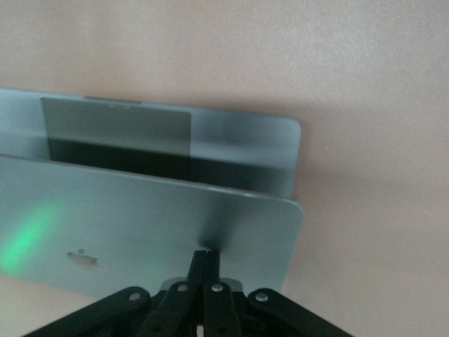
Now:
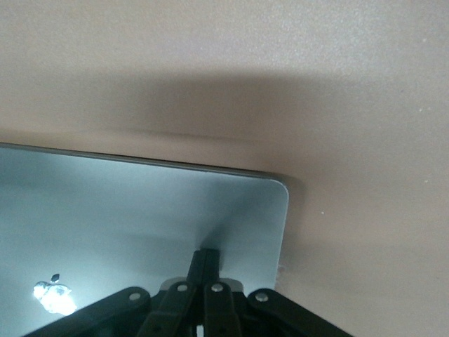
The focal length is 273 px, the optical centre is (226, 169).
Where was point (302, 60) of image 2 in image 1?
[312, 31]
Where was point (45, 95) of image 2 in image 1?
[126, 58]
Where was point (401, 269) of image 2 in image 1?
[386, 194]
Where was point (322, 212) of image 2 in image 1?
[325, 146]
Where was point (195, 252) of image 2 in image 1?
on the gripper
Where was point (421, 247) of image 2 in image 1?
[400, 174]
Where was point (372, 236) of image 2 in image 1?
[363, 166]
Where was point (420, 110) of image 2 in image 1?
[396, 67]
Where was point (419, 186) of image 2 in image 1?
[397, 125]
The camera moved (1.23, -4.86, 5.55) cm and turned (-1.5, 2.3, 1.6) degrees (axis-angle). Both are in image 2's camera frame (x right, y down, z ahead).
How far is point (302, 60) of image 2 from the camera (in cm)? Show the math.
Match in image 1: (312, 31)
Lens distortion: small
With the camera's turn undone = (312, 31) rotated by (1.5, -2.3, -1.6) degrees = (297, 21)
Parallax in y = 21 - 60 = -39 px
Pixels from centre = 21 - 169 = -148 px
Depth = (focal length * move down - pixels from centre * move ahead) / parallax = (273 * (-4.86) - (-148) * 5.55) / (-39) = (-1326.78 - (-821.4)) / (-39) = -505.38 / (-39) = 13.0 cm
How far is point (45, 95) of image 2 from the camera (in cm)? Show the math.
Match in image 1: (126, 58)
Lens distortion: small
With the camera's turn undone = (126, 58) rotated by (1.5, -2.3, -1.6) degrees = (109, 51)
Parallax in x = 109 - 45 = 64 px
Pixels from centre = 109 - 226 = -117 px
Depth = (focal length * move right - pixels from centre * move ahead) / parallax = (273 * 1.23 - (-117) * 5.55) / 64 = (335.79 - (-649.35)) / 64 = 985.14 / 64 = 15.4 cm
